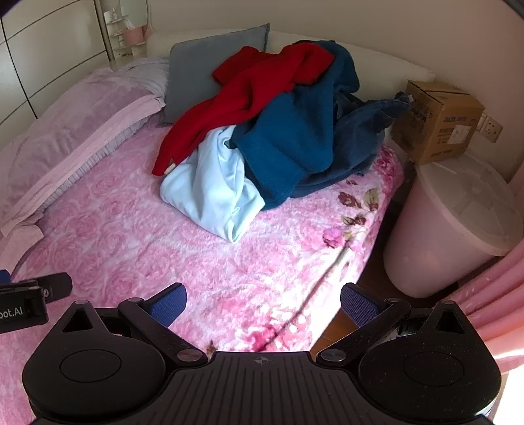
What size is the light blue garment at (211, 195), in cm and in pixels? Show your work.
True span ≈ 19.6 cm
Endpoints: (193, 221), (241, 153)
Apparent span = √((241 − 193)² + (221 − 153)²) = 83 px
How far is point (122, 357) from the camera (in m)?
0.051
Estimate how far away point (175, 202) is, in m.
0.552
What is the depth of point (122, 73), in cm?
95.2
